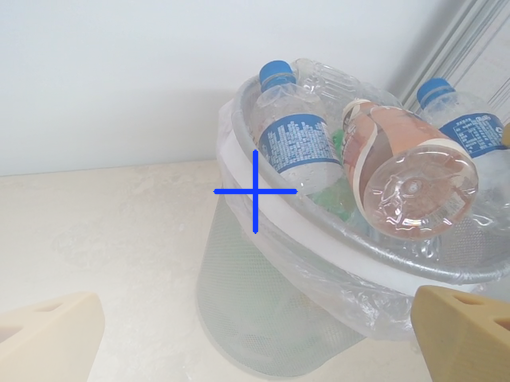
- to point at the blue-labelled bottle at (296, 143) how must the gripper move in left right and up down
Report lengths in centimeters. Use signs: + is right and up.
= [+3.0, +0.4]
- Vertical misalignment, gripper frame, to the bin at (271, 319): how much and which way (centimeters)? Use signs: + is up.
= -15.3
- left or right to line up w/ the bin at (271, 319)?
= right
